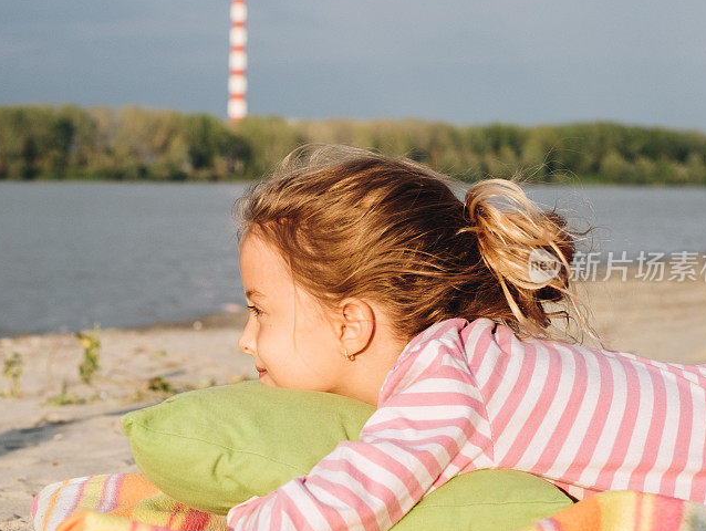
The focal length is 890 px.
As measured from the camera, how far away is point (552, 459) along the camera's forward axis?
6.18 feet

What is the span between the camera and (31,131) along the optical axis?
43.3 meters

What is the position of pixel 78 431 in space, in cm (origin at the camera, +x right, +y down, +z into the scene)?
(-126, 76, 402)

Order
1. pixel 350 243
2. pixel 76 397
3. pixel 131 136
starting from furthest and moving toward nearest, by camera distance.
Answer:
pixel 131 136
pixel 76 397
pixel 350 243

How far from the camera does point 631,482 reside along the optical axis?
1.89 m

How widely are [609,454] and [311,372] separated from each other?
69 centimetres

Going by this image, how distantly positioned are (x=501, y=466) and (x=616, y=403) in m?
0.28

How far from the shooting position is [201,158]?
4579 centimetres

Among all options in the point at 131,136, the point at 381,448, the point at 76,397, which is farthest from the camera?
the point at 131,136

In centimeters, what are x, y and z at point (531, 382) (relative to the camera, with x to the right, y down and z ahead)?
(37, 24, 184)

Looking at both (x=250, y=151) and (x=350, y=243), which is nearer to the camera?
(x=350, y=243)

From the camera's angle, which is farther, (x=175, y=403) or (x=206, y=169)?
(x=206, y=169)

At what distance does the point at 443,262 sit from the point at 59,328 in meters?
7.41

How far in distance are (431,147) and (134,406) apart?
107ft

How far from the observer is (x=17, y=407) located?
192 inches

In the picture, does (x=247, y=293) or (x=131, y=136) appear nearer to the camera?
(x=247, y=293)

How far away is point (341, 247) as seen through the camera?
2.02 metres

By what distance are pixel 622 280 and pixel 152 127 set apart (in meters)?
36.5

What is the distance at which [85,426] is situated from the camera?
13.6 feet

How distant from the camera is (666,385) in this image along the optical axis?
6.34 feet

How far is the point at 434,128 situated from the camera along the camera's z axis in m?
40.2

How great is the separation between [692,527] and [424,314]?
704 millimetres

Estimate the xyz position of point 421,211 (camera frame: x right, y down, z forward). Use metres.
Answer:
(0.16, -0.13, 2.10)
